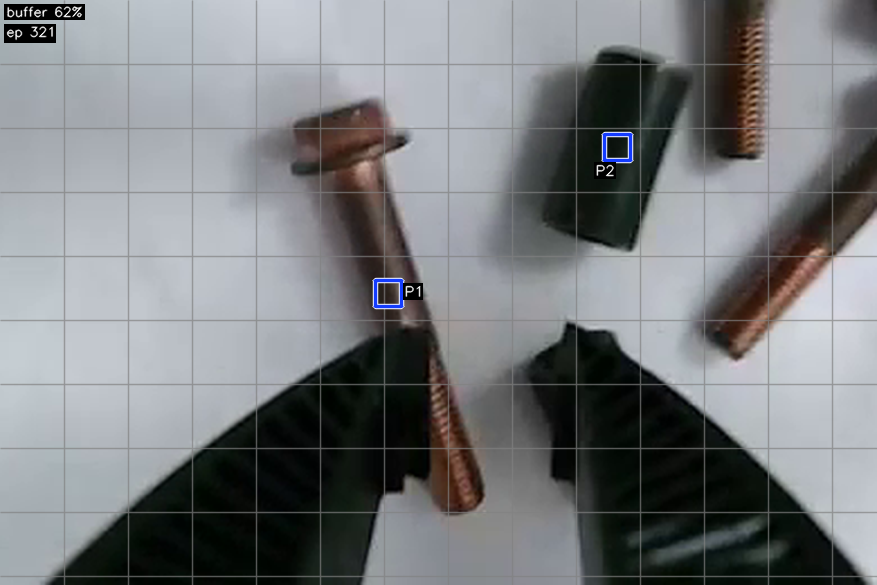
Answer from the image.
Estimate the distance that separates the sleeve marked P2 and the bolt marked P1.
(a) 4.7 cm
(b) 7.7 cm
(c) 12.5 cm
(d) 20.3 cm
a
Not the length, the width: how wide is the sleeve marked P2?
1.8 cm
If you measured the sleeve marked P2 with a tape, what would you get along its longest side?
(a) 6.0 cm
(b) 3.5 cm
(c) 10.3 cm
b
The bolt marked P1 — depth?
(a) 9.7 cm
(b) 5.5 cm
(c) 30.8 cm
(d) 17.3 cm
d
